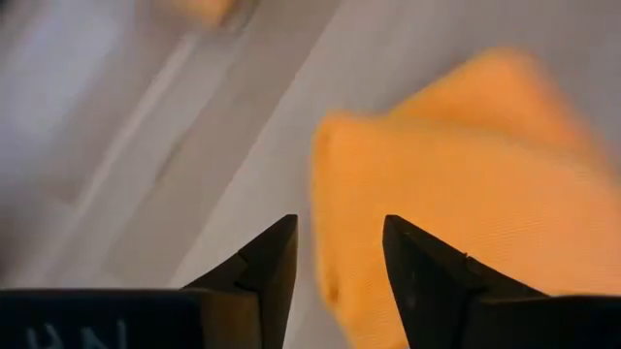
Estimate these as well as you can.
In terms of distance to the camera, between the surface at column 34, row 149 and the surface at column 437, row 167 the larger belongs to the surface at column 34, row 149.
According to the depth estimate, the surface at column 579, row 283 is 19.4 centimetres from the camera.
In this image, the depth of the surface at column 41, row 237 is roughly 22.9 centimetres.
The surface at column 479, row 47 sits 23.8 centimetres from the camera.
